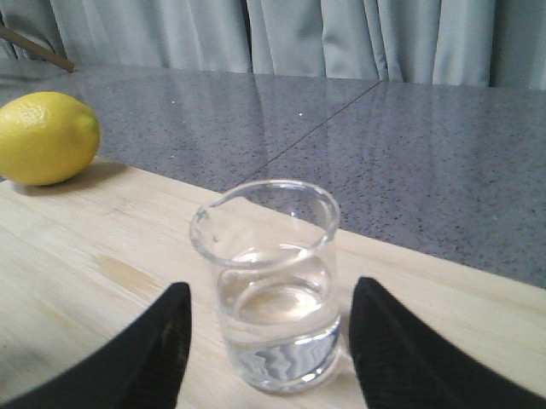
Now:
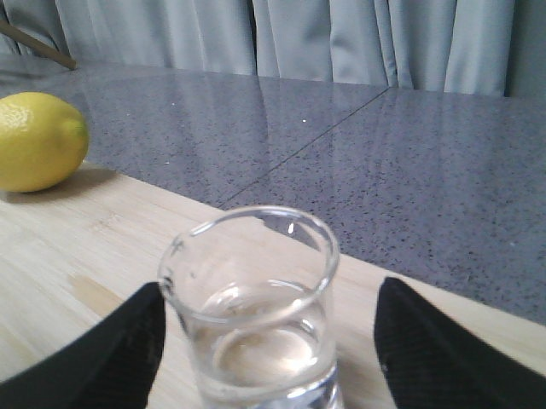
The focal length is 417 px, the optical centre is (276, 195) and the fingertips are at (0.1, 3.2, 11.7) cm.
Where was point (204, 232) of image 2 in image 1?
[223, 203]
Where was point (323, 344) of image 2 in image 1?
[327, 296]
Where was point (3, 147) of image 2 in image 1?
[23, 143]
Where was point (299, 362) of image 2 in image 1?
[305, 310]
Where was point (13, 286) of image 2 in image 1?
[42, 267]
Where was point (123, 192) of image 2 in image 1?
[134, 183]
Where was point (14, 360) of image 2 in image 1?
[52, 329]
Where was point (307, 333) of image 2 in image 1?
[312, 290]
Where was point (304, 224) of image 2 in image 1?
[308, 195]
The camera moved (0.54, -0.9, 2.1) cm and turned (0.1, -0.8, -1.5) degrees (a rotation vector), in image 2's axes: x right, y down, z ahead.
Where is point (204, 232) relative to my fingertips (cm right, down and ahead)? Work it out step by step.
Same point in image 1: (223, 203)
Lens distortion: small
With the camera's turn undone = (223, 203) rotated by (-0.1, 0.8, 1.5) degrees = (229, 202)
Disparity in y = 202 - 232 = -30 px
Pixels from centre = 202 - 195 = 7 px
Depth = (focal length * move down - pixels from centre * move ahead) / disparity = (417 * (-0.9) - 7 * 2.1) / (-30) = (-375.3 - 14.7) / (-30) = -390 / (-30) = 13.0 cm
Right of the camera = (x - centre x) * depth / focal length = (204 - 276) * 13.0 / 417 = -2.2 cm
Down from the camera = (y - centre y) * depth / focal length = (232 - 195) * 13.0 / 417 = 1.2 cm
Offset = (right, down, depth) - fingertips = (-2.2, 1.2, 13.0) - (0.1, 3.2, 11.7) = (-2.3, -2.0, 1.3) cm
Would the fingertips close on that exact spot? no
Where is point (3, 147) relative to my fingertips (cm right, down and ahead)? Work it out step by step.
Same point in image 1: (23, 143)
Lens distortion: small
With the camera's turn undone = (23, 143) rotated by (-0.1, 0.8, 1.5) degrees = (32, 138)
Disparity in x = 32 - 3 = 29 px
Pixels from centre = 32 - 276 = -244 px
Depth = (focal length * move right - pixels from centre * move ahead) / disparity = (417 * 0.54 - (-244) * 2.1) / 29 = (225.18 - (-512.4)) / 29 = 737.58 / 29 = 25.4 cm
Right of the camera ~ -16.4 cm
Down from the camera ~ -2.9 cm
Offset = (right, down, depth) - fingertips = (-16.4, -2.9, 25.4) - (0.1, 3.2, 11.7) = (-16.5, -6.1, 13.7) cm
Would the fingertips close on that exact spot? no
